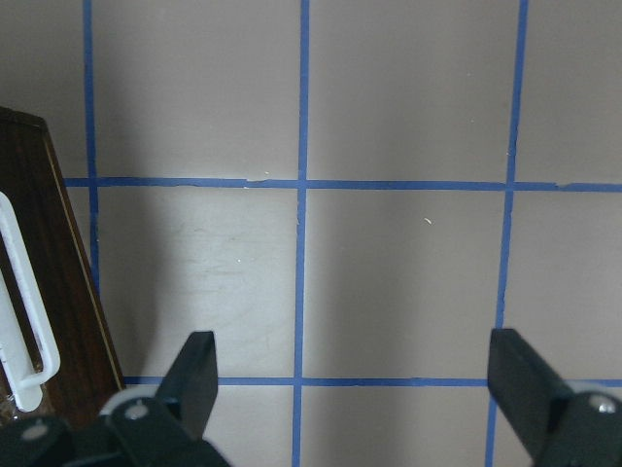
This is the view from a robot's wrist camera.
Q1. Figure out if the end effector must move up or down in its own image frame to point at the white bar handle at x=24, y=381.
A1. down

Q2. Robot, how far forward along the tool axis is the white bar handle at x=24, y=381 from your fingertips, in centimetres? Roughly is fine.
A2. 17

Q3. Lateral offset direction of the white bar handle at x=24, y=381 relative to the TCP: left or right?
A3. left

